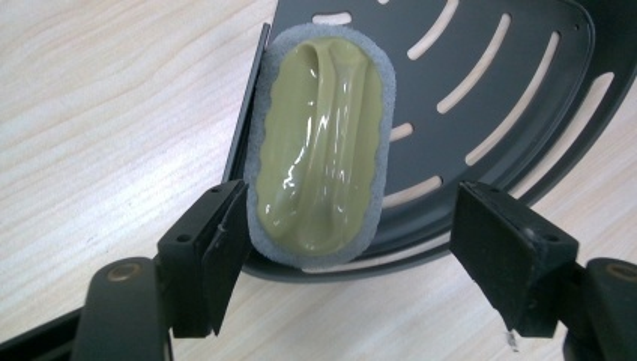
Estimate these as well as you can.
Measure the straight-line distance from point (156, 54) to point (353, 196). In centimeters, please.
Somewhere around 14.0 cm.
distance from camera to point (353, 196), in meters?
The camera is 0.173 m from point (353, 196).
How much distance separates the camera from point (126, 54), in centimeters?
It's roughly 18.7 cm from the lens.
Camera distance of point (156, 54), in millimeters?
Point (156, 54) sits about 189 mm away.
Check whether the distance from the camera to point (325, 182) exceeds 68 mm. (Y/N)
Y
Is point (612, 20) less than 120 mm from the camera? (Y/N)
N
